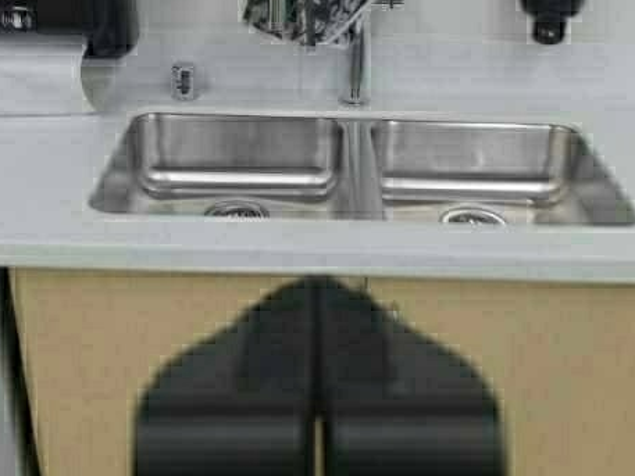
the spot at column 131, row 136 distance from viewpoint (m): 1.42
the spot at column 411, row 75 depth (from camera) (m): 1.55
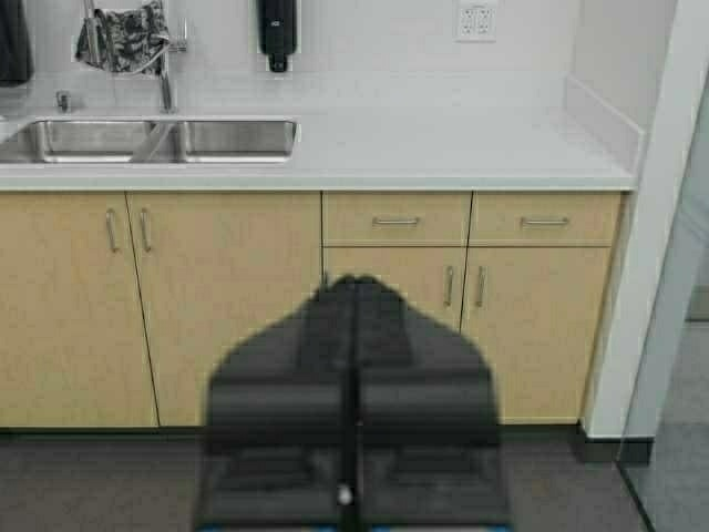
the spot at column 649, row 270 distance from viewpoint (m): 1.61
the spot at column 537, row 263 depth (from camera) (m): 1.64
